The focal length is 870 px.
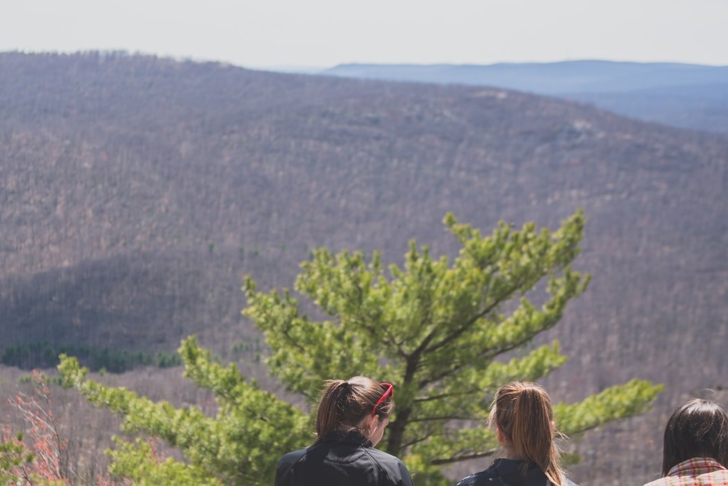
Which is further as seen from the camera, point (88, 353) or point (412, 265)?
point (88, 353)

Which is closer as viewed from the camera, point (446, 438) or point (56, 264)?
point (446, 438)

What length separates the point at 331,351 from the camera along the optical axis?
1001cm

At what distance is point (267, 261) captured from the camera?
78063 mm

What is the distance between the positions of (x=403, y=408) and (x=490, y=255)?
2.06m

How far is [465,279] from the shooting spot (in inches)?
399

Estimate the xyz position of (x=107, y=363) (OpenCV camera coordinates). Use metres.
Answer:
(-17.32, 8.16, 56.90)

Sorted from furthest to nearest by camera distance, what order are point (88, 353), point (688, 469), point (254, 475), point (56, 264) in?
point (56, 264) > point (88, 353) > point (254, 475) > point (688, 469)

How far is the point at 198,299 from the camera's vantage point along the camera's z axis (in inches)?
2730

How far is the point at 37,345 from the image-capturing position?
56180 millimetres

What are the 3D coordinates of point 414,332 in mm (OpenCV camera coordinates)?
(565, 1046, 10215)

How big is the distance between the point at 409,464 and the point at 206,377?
2.65m

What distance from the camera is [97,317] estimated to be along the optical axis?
6607 centimetres

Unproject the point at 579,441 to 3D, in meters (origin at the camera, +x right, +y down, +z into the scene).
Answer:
(2.85, 2.66, 11.96)

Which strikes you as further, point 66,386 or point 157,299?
point 157,299

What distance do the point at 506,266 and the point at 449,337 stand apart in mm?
1071

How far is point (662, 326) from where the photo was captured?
242 feet

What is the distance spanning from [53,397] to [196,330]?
105 ft

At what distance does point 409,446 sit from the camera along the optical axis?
10.9m

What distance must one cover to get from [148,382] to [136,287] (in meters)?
25.0

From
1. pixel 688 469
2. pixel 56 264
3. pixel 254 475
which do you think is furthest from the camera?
pixel 56 264

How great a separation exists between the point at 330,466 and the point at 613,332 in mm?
71887

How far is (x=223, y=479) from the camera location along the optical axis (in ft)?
34.3
